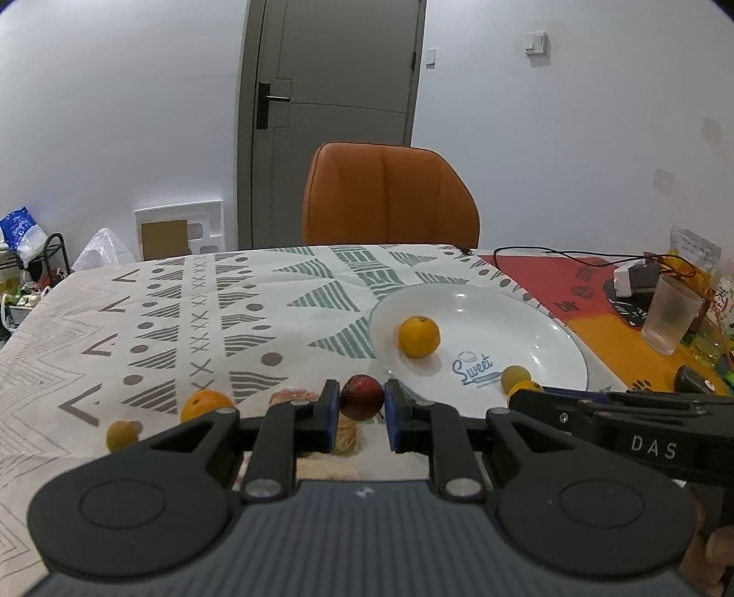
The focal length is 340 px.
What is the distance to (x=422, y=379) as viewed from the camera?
28.2cm

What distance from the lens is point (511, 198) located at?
1.093 metres

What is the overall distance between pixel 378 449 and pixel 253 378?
0.116 m

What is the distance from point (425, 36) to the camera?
1345mm

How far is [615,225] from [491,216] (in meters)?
0.541

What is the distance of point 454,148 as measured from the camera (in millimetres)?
1342

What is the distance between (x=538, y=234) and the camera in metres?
1.002

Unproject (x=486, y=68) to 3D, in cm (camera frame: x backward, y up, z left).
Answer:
(-103.7, 93.2, -47.8)

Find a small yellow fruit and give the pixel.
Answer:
[513,378]

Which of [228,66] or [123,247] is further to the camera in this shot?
[123,247]

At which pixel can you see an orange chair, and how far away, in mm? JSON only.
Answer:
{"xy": [390, 198], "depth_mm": 819}

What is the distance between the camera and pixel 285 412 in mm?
94

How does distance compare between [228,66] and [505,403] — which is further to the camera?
[228,66]

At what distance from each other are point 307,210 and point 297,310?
0.364 metres

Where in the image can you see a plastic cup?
(668, 315)

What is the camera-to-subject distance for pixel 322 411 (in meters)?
0.103

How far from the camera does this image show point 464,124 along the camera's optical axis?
1249mm

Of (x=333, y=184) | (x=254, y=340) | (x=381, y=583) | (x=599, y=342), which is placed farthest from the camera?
(x=333, y=184)

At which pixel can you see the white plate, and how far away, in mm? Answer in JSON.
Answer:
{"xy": [542, 322], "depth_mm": 328}

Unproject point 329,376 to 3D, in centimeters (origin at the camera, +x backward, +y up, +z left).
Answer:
(-27.9, -5.8, 2.9)

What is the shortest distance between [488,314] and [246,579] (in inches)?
14.06

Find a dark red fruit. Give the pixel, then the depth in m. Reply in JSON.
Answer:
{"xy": [361, 396], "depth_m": 0.134}
